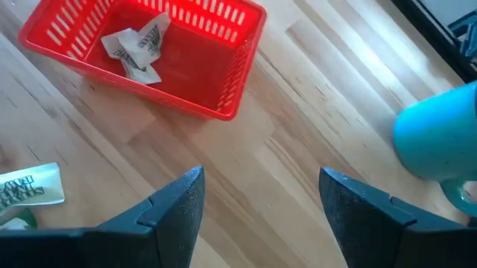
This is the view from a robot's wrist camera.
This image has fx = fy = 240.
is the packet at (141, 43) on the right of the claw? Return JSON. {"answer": false}
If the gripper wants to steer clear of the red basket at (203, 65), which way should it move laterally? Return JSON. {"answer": "right"}
